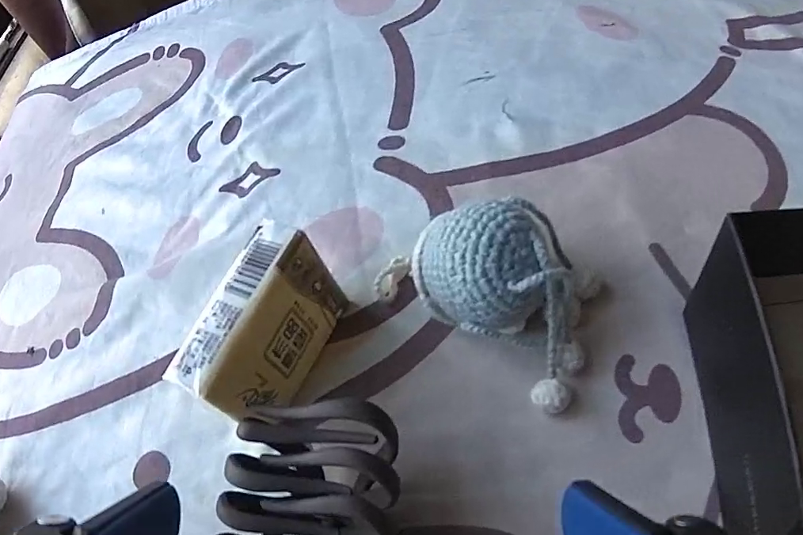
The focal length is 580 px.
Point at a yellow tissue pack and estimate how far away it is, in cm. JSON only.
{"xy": [268, 338], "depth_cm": 22.7}
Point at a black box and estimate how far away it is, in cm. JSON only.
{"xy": [736, 425], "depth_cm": 17.0}
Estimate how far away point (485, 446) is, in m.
0.22
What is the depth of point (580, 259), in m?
0.25
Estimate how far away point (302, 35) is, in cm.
38.7
